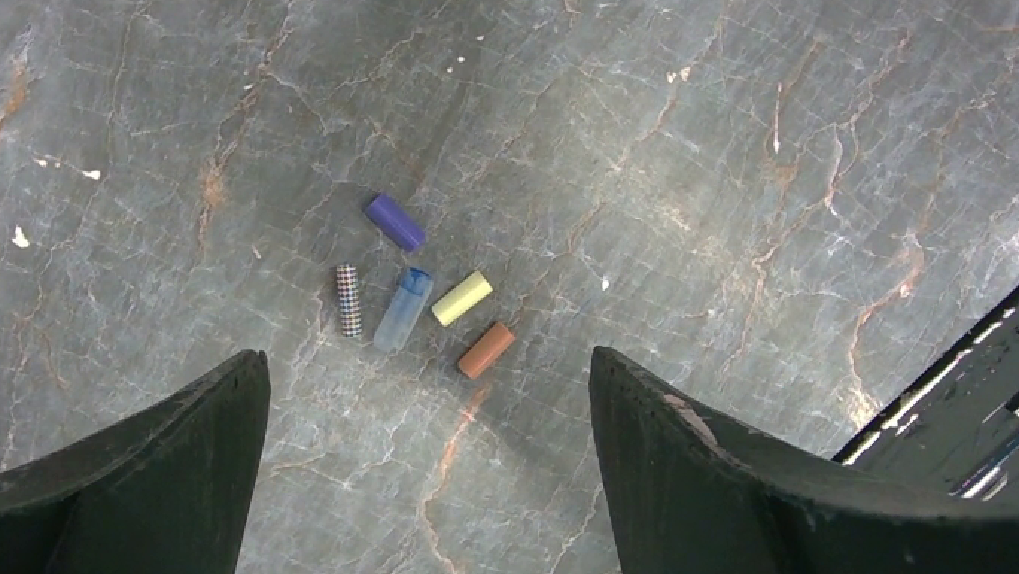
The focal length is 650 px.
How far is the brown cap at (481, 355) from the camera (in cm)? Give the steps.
True size ~ 3.0 cm
Edges: (465, 372), (507, 330)
Size in pixels = sqrt((507 - 465)**2 + (372 - 330)**2) = 59 px
Depth = focal length * true size / size in pixels = 650 * 3.0 / 59 = 33.1 cm
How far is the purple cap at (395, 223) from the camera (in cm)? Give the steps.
True size ~ 3.1 cm
Edges: (373, 201), (418, 246)
Size in pixels = sqrt((418 - 373)**2 + (246 - 201)**2) = 64 px
Depth = focal length * true size / size in pixels = 650 * 3.1 / 64 = 31.5 cm
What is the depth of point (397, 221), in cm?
30.9
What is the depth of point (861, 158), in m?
0.33
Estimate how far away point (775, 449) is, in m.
0.09
